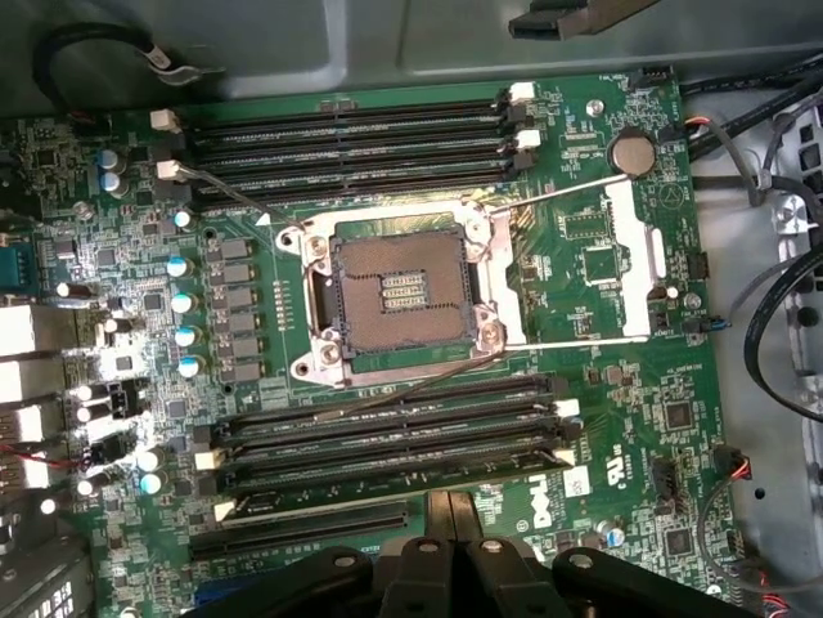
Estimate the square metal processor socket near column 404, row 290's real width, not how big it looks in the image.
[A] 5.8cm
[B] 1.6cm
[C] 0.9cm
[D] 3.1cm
A
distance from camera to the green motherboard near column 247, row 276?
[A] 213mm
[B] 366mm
A
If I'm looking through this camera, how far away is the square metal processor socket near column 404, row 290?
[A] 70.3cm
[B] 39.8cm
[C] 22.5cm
C
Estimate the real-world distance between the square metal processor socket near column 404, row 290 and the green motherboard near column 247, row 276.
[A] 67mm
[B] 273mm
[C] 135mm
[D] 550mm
A
